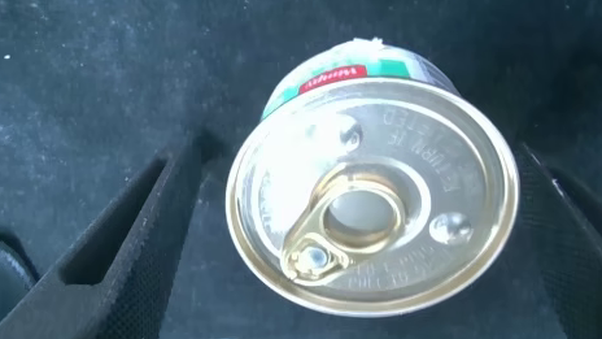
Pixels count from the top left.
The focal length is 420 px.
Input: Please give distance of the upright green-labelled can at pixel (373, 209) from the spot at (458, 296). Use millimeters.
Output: 80
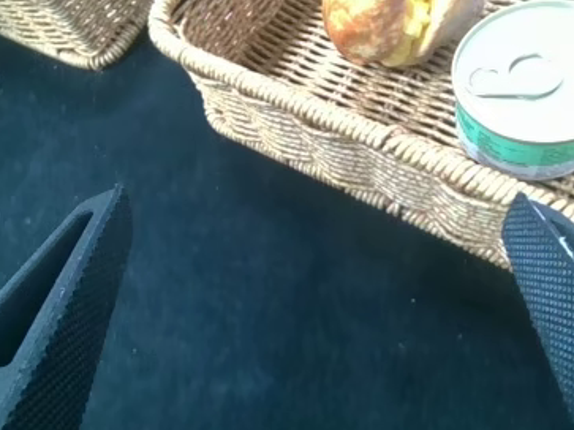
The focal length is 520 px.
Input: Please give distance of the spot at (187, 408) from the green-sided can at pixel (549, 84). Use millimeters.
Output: 199
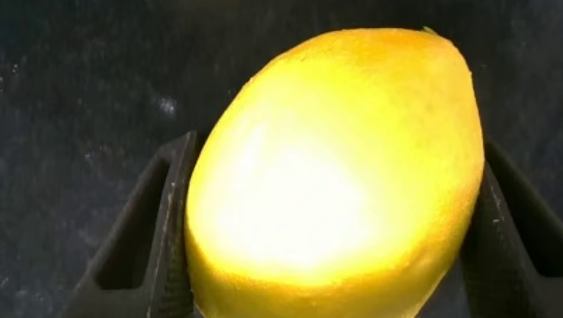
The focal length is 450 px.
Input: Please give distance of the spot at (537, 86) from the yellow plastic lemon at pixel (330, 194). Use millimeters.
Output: 107
